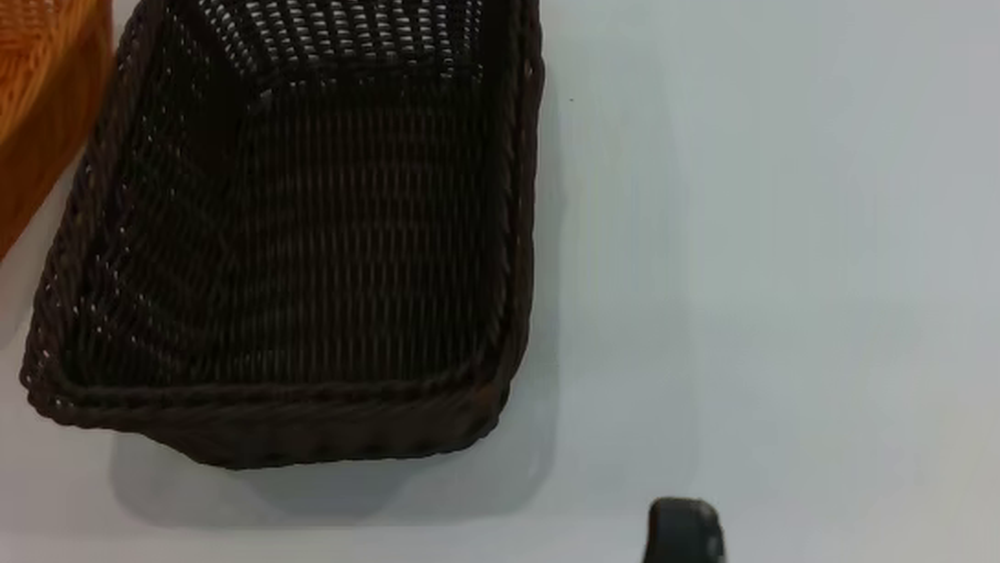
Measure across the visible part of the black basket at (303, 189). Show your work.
True size ≈ 20.0 cm
Edges: (76, 179), (534, 202)
Size in the image = sqrt((534 - 76)^2 + (202 - 179)^2) = 459 px
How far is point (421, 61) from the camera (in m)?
0.629
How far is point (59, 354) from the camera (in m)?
0.441
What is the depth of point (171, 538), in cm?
48.1
